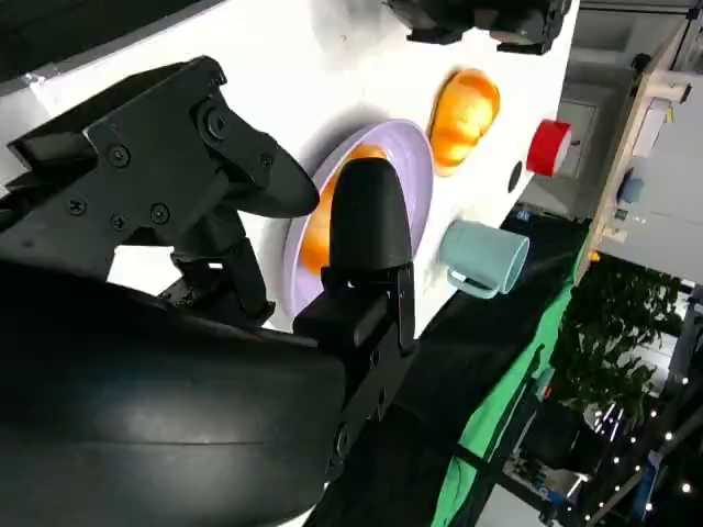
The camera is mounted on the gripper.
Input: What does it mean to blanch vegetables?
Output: Boil briefly, then chill in ice water
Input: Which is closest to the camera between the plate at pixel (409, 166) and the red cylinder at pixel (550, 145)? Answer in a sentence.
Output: Of the two, the plate at pixel (409, 166) and the red cylinder at pixel (550, 145), the one nearest the camera is the plate.
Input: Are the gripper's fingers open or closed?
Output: Open
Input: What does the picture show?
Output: A black robot gripper reaches over a white table holding bread-like items, one of them on a purple plate, along with a teal mug and a red cylindrical object.
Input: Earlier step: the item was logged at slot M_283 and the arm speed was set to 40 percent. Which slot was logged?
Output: M_283
